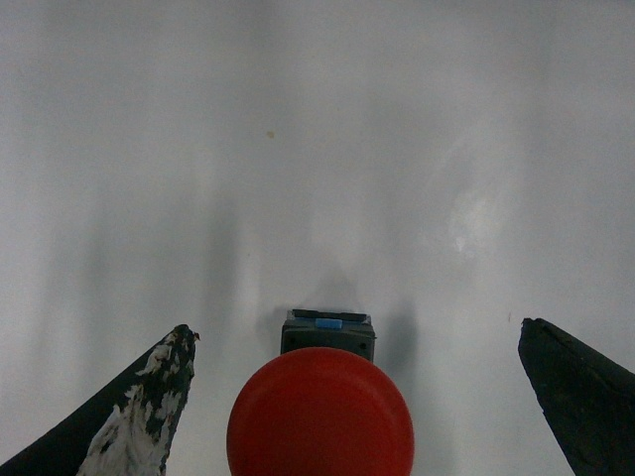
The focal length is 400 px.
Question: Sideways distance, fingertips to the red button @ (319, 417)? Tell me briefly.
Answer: The side-to-side move that centers the gripper on the red button @ (319, 417) is 10 millimetres left.

